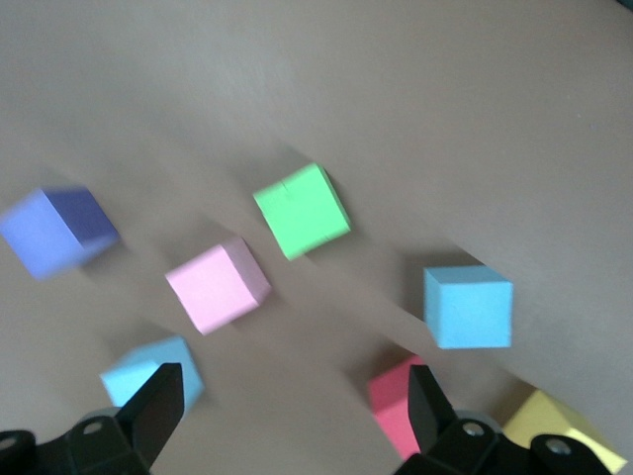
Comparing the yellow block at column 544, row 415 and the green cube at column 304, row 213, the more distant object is the yellow block.
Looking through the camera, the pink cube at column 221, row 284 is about 13 inches away.
